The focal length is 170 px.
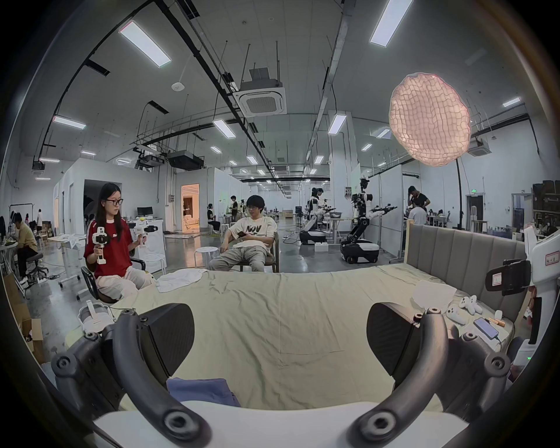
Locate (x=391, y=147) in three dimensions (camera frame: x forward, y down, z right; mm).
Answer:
(6340, -3746, 5425)

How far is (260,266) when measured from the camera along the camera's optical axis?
4.237 feet

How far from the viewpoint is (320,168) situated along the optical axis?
23.673 ft

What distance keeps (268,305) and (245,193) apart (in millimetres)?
7322

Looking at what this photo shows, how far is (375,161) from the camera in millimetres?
6706

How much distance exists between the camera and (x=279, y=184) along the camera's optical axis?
7.556 meters

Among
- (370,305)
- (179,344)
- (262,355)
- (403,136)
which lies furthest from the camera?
(403,136)

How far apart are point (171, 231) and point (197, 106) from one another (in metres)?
5.438

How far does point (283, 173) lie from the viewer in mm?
7759

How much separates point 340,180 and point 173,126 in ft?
23.309

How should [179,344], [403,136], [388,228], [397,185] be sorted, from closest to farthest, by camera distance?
[179,344]
[403,136]
[397,185]
[388,228]

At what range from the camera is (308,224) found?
4503 mm

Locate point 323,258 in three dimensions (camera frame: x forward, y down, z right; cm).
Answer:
(314.0, 67.9, 84.2)

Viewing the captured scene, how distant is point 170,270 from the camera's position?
2.360 m

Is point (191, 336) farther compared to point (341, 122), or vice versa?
point (341, 122)

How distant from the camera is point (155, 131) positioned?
5.141 metres

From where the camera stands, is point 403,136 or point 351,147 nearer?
point 403,136

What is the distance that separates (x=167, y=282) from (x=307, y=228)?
391.4cm

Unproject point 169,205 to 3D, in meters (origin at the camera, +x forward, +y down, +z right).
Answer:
(6.487, -0.854, -5.092)

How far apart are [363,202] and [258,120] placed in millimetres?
5901

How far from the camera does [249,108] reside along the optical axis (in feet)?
10.046

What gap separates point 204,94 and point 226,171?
13.020 feet

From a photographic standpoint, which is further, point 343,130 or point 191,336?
point 343,130
